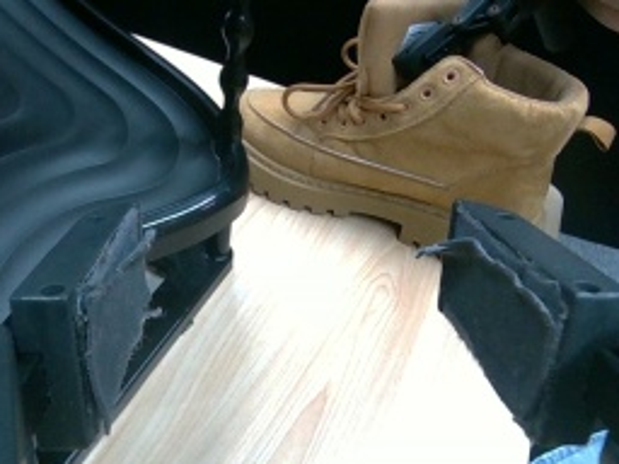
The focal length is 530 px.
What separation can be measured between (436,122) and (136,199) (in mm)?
213

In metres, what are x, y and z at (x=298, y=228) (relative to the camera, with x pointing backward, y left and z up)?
(-0.427, 0.010, 0.003)

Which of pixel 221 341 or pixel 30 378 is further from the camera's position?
pixel 221 341

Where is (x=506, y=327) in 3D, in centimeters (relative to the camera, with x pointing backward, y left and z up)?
(-9.0, -3.2, -1.6)

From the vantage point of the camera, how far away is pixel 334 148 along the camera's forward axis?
410mm

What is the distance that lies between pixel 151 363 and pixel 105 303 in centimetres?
23.9

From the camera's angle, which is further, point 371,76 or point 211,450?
point 371,76

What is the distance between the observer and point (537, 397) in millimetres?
82

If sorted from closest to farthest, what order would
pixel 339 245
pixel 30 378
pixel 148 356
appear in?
1. pixel 30 378
2. pixel 148 356
3. pixel 339 245

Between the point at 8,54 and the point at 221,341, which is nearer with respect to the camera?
the point at 8,54

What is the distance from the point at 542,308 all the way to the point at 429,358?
0.945ft

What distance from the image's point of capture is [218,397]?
30.4 centimetres

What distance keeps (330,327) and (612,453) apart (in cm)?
28.9

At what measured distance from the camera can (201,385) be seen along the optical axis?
0.307 m

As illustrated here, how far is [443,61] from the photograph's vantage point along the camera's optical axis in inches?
14.39

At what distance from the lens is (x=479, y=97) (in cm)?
35.6

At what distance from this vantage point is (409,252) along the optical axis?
0.430 meters

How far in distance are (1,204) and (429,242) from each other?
311 mm

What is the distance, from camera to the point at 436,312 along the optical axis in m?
0.387

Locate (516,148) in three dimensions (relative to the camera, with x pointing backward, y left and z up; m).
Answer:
(-0.364, -0.136, 0.055)

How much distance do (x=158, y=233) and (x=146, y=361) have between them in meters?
0.098

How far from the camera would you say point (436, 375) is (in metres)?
0.346

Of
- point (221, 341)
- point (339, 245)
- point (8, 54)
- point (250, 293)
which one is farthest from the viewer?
point (339, 245)
